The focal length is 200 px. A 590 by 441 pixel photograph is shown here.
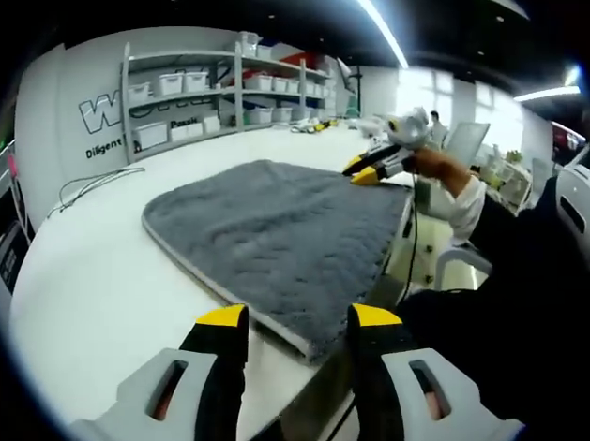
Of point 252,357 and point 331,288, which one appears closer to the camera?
point 252,357

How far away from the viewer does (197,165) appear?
553 millimetres

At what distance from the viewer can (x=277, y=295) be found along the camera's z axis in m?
0.141

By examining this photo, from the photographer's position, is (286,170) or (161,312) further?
(286,170)

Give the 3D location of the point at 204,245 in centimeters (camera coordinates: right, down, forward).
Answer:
(-9.7, 2.7, 19.8)

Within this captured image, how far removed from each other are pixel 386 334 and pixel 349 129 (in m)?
1.560

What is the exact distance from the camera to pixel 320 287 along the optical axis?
0.483 ft

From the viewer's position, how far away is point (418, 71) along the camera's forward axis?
3.475m

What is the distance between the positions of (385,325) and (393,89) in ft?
20.235

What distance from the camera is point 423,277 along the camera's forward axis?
106.4 centimetres

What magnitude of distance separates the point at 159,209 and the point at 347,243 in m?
0.286

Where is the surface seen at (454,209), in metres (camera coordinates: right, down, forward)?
(0.310, -0.022, 0.296)

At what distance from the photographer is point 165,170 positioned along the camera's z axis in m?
0.539

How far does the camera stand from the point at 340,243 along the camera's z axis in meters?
0.197

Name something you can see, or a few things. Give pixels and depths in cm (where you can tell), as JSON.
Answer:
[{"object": "white table", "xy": [97, 277]}, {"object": "grey towel", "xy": [275, 226], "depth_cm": 22.7}]

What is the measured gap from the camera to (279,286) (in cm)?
14.9

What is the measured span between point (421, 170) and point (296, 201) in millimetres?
259

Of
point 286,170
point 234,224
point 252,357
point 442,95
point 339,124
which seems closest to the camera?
point 252,357
